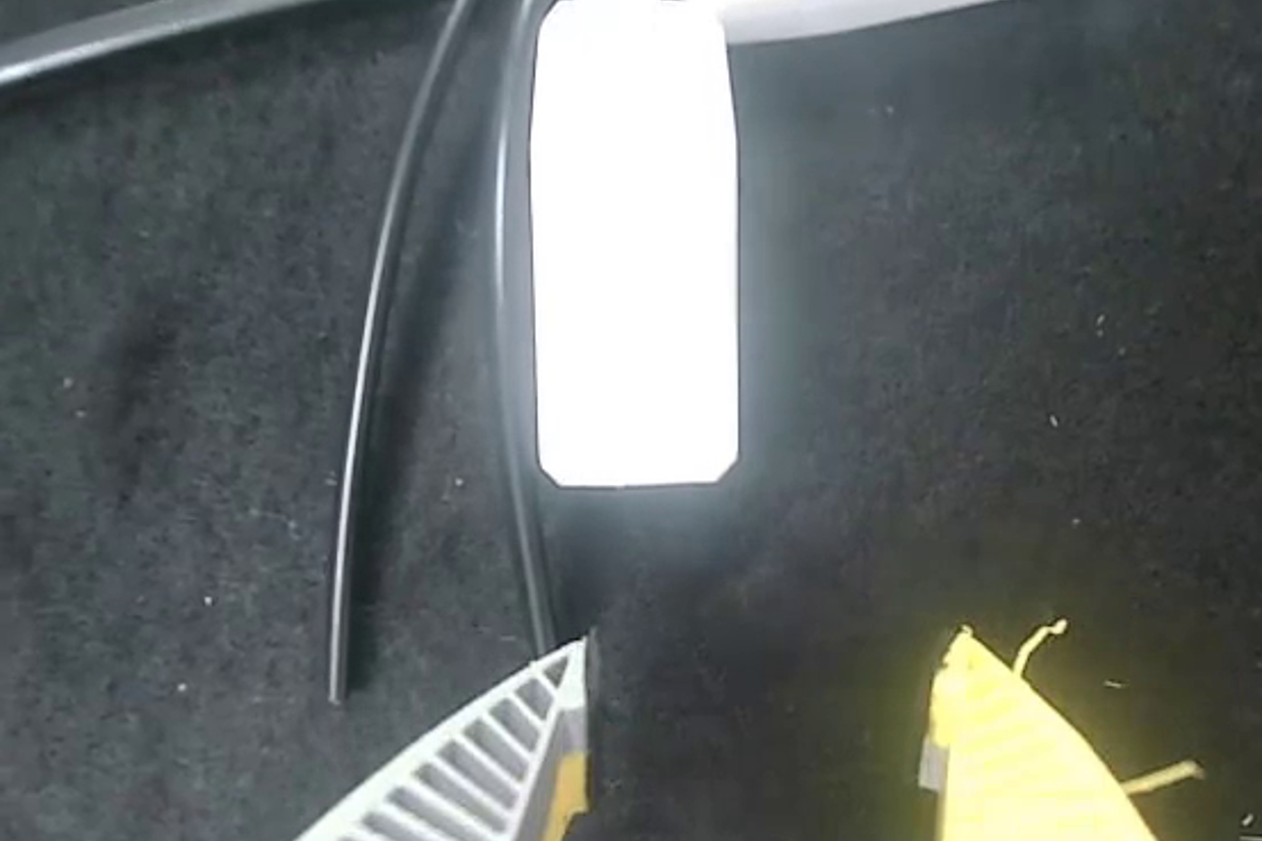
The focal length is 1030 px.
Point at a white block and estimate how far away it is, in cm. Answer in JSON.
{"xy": [634, 247], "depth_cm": 10.6}
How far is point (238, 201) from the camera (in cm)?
13.5
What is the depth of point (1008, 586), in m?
0.14
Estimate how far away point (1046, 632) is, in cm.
14.0
